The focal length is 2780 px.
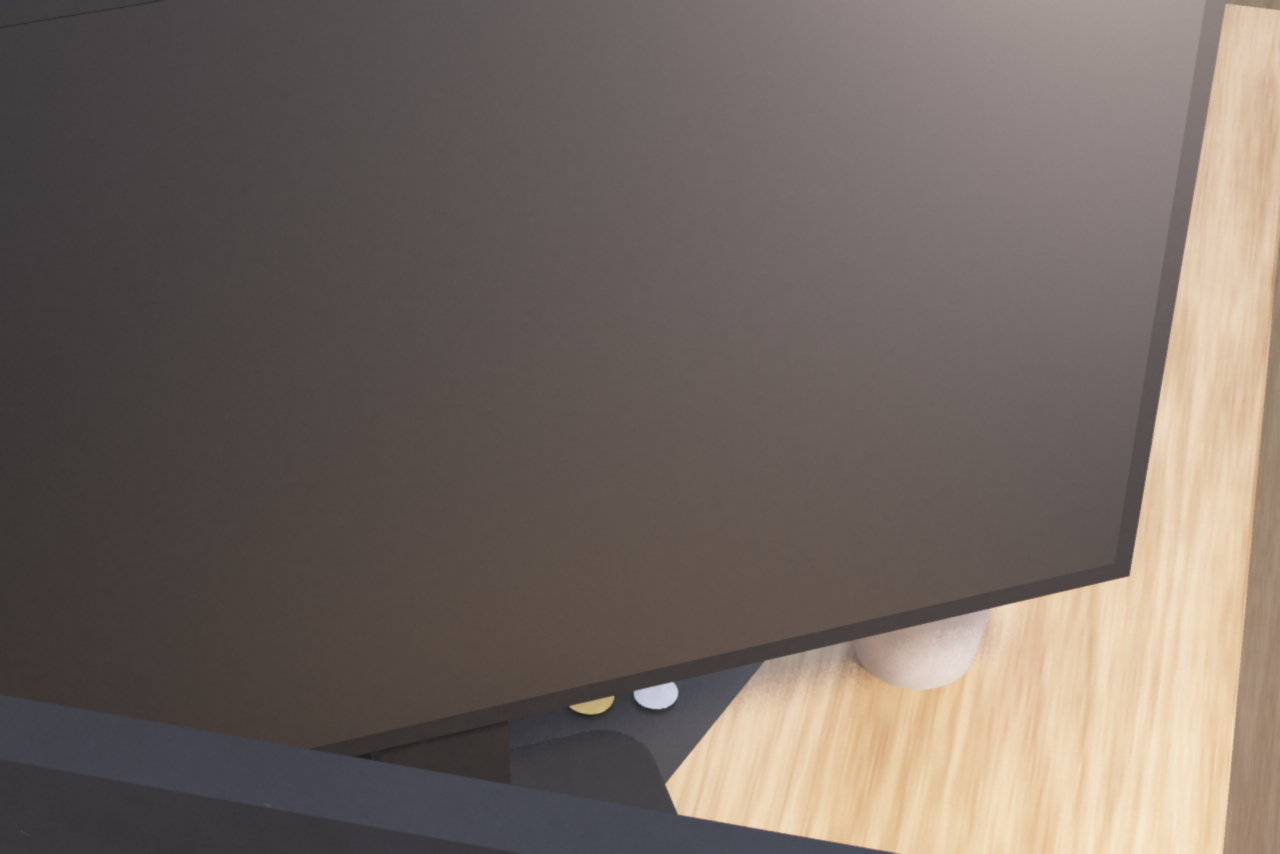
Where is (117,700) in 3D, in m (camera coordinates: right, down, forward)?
(-0.202, 0.106, 1.075)

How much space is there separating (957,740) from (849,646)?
0.08 meters

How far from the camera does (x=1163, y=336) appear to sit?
1.12m

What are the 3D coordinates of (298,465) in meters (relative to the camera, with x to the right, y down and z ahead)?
(-0.126, 0.014, 1.026)

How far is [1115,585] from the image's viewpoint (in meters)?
1.40

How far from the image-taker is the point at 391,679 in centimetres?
111.5

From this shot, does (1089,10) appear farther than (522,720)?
No

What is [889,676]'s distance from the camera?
133.9 cm

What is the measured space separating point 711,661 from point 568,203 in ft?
0.86

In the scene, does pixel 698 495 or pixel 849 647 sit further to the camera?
pixel 849 647

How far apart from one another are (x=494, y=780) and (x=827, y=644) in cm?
15.4

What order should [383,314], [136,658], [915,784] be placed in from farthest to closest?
[915,784] > [136,658] > [383,314]

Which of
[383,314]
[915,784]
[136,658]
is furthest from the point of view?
[915,784]

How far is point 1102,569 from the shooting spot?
47.56 inches

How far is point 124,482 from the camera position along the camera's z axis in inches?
39.58

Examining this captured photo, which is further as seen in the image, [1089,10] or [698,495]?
[698,495]

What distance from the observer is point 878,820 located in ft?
4.20

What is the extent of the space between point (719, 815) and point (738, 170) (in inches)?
15.41

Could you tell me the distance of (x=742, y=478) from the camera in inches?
43.39

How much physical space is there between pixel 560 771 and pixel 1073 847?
238mm

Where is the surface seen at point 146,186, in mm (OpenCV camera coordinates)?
(-164, -80, 926)

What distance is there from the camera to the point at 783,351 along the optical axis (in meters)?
1.06

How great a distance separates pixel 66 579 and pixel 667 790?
35.7cm
